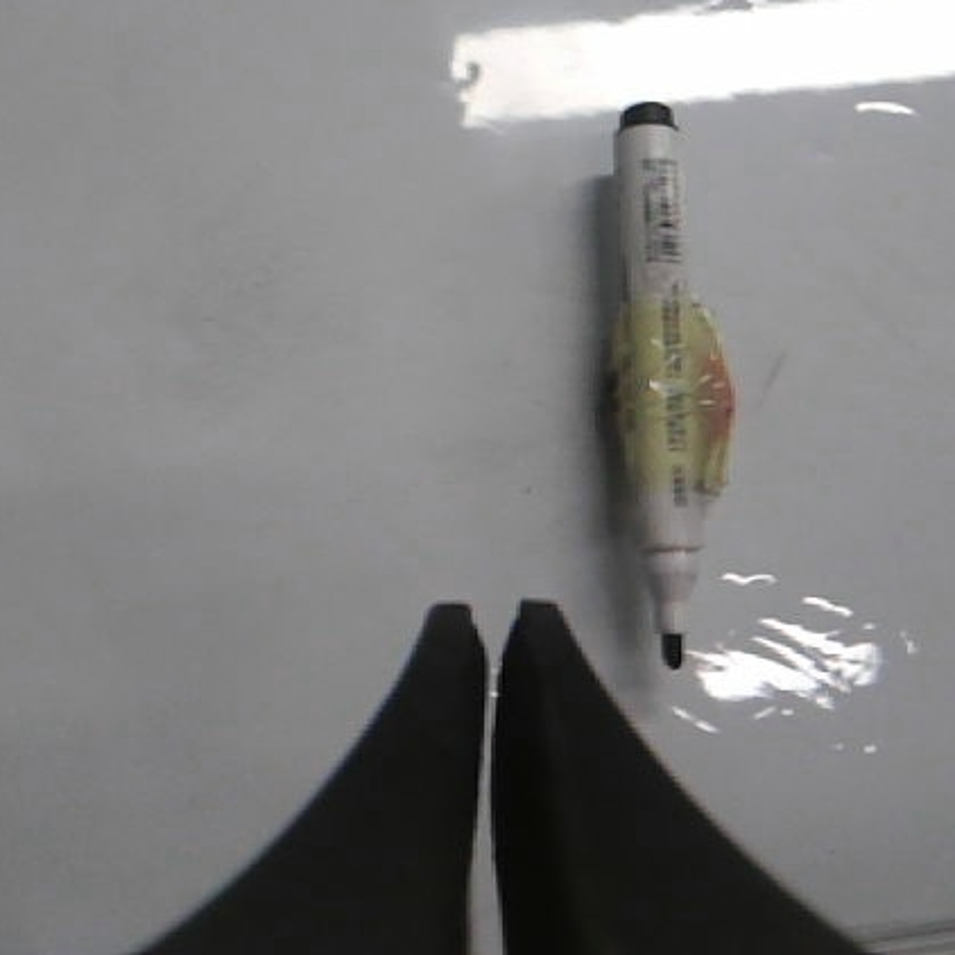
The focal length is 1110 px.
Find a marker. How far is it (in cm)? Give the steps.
Pixel: (675, 388)
Edges: (650, 102), (691, 596)
Apparent span = sqrt((691 - 650)**2 + (596 - 102)**2) = 496 px
Real span ~ 11.2 cm
Depth = focal length * real span / apparent span = 1110 * 11.2 / 496 = 25.1 cm
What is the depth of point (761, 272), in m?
0.277
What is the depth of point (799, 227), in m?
0.280
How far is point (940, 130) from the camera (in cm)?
28.6
